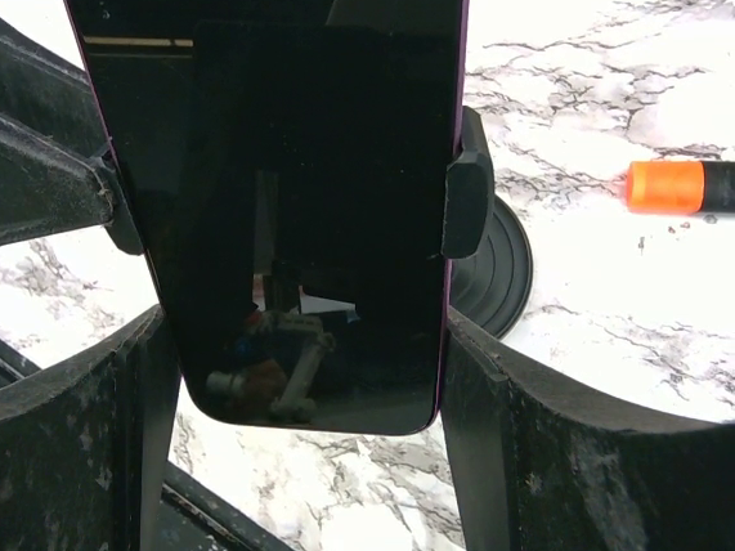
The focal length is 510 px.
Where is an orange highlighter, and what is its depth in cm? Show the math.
Location: (662, 187)
Edge pixels: (680, 161), (680, 214)
Apparent span = 214 - 161 = 53 px
Physical span: about 2.8 cm
Distance from the camera = focal length * physical span / apparent span = 510 * 2.8 / 53 = 26.9 cm
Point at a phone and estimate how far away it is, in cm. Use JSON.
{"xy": [276, 80], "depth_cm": 8.9}
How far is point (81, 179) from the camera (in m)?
0.10
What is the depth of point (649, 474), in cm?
4.9
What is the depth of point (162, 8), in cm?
8.3
